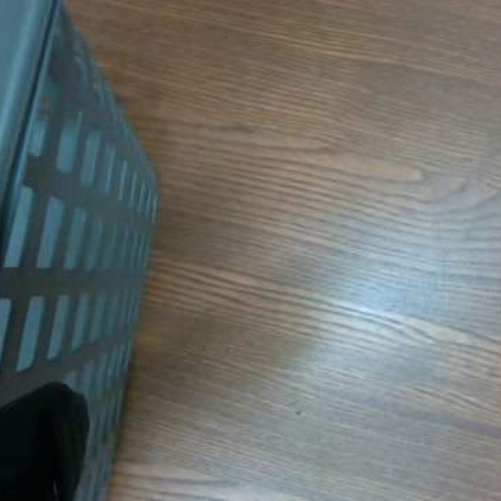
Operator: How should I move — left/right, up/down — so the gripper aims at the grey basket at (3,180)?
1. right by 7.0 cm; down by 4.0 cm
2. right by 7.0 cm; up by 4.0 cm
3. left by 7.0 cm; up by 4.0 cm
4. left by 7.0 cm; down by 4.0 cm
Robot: 3
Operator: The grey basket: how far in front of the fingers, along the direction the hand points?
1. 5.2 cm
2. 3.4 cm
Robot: 2
